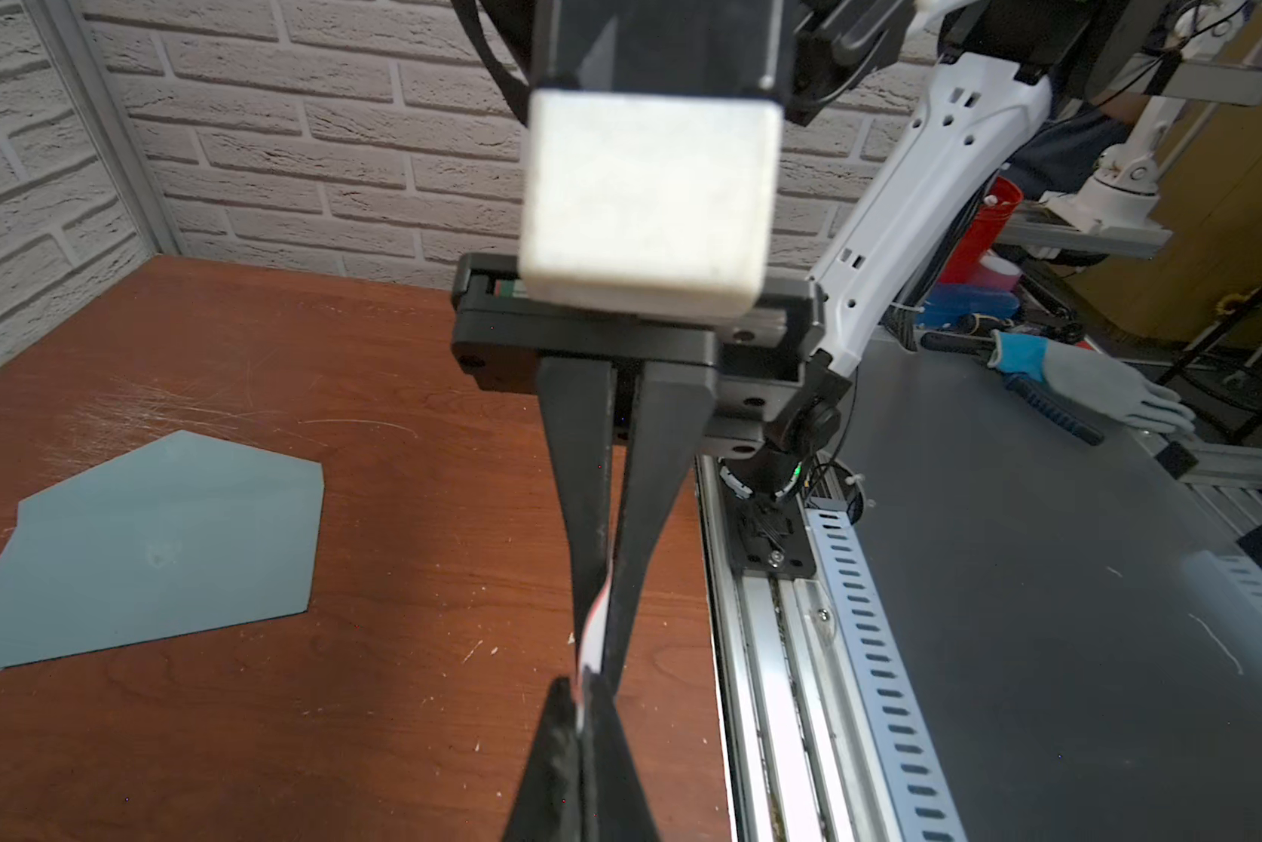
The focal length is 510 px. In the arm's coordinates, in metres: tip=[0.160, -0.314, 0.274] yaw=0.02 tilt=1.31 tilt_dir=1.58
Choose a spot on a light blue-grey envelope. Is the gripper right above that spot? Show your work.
Light blue-grey envelope: pixel (167, 545)
Spot straight below the gripper: below the image
Error right in the image ≈ -0.304 m
Error up in the image ≈ 0.199 m
Image right, in the arm's axes = (cos(yaw), sin(yaw)) = (cos(0.02), sin(0.02)) = (1.000, 0.020)
Image up, in the arm's axes = (-sin(yaw), cos(yaw)) = (-0.020, 1.000)
Move = error right × image right + error up × image up = -0.304 × (1.000, 0.020) + 0.199 × (-0.020, 1.000) = (-0.308, 0.193) m
Goal = tip + move = (0.160, -0.314) + (-0.308, 0.193) = (-0.148, -0.121) m
Distance to move = √((-0.308)² + 0.193²) = 0.363 m
Lined up (within 0.02 m)? 0.363 ≥ 0.02, so no
